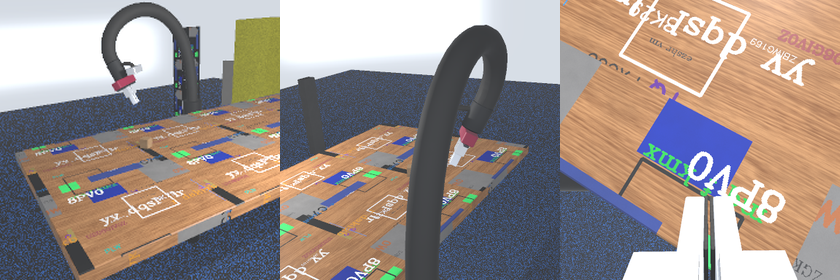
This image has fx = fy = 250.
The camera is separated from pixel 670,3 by 24.5 cm.
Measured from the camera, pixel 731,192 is 20.0 cm away.
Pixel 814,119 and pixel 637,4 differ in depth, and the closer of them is pixel 814,119.
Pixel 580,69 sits 24.2 cm from the camera.
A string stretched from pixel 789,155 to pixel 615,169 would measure 14.9 cm.
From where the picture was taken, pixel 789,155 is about 20.0 cm away.
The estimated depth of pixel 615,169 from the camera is 21.6 cm.
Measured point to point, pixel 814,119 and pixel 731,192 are 9.4 cm apart.
